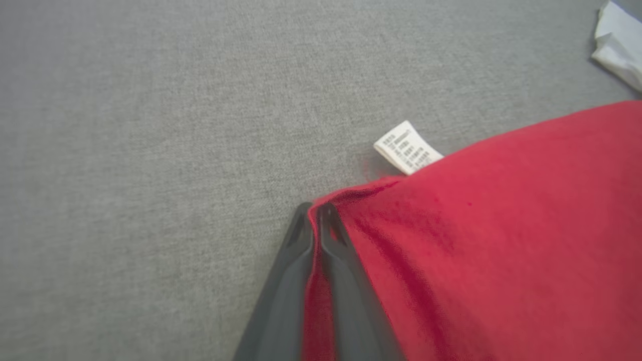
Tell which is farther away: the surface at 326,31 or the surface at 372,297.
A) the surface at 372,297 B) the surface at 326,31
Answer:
B
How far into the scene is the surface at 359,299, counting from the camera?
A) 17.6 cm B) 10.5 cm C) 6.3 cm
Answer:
C
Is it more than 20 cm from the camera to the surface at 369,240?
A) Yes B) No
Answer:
B
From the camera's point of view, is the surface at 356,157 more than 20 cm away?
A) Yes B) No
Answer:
B
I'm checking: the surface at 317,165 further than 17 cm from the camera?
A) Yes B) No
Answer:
B
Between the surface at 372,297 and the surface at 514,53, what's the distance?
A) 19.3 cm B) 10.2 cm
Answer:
A
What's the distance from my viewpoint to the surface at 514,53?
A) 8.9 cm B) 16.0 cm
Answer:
B
